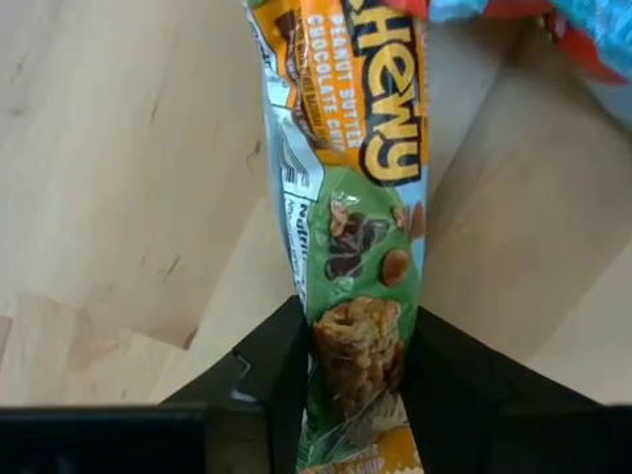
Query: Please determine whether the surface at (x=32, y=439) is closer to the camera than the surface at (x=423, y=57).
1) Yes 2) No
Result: 1
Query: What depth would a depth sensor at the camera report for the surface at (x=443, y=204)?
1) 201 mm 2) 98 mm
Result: 2
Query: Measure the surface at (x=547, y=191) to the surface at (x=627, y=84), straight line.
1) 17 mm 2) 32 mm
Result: 2
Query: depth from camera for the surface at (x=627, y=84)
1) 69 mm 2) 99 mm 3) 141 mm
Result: 1
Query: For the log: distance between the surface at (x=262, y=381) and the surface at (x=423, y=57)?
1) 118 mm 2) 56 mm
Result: 2
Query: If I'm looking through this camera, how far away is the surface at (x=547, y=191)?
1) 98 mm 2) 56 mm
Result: 1
